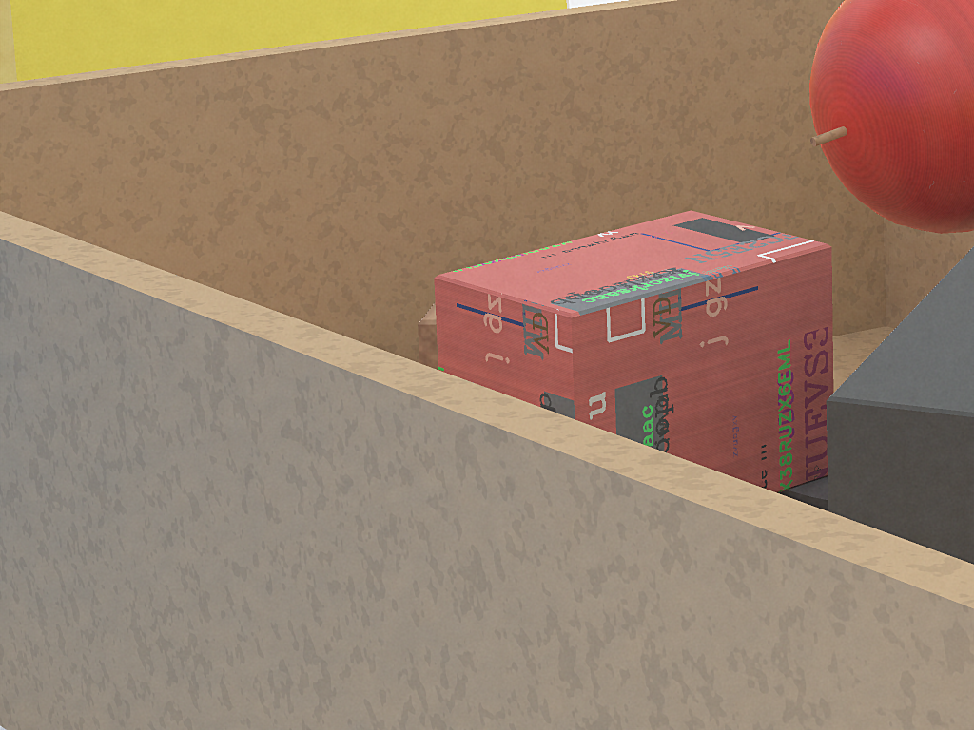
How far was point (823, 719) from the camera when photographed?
49.4cm

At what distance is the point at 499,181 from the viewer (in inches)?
40.69

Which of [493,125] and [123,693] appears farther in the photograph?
[493,125]

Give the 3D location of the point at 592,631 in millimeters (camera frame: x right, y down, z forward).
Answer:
(17, 43, 548)

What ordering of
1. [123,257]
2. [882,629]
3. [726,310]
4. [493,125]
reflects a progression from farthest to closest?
[493,125] > [726,310] > [123,257] > [882,629]

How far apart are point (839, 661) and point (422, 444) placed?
12.0 cm

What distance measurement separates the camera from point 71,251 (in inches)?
28.46

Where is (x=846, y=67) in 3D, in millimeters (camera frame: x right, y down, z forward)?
(94, -78, 888)

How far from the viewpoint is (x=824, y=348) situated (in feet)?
2.787

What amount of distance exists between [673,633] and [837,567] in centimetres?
4.8

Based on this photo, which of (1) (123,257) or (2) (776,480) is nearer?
(1) (123,257)

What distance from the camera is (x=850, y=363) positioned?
1074 millimetres

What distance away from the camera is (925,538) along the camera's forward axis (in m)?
0.744

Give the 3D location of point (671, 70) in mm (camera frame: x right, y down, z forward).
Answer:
(57, -92, 1059)

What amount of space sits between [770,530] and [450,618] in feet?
0.343

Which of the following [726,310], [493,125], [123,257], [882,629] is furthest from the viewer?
[493,125]

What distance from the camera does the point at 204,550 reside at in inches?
26.54

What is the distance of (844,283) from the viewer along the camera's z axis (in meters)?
1.109

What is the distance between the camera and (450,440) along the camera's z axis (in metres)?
0.578

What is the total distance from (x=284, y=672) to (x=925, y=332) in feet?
0.654

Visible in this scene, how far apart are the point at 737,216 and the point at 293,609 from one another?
1.521 feet

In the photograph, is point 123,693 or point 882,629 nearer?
point 882,629
